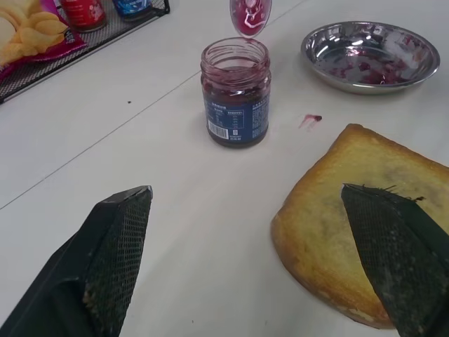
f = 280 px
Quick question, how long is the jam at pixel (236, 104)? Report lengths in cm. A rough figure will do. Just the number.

9

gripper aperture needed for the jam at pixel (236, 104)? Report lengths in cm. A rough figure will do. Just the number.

5

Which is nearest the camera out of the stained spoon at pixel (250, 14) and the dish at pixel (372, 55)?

stained spoon

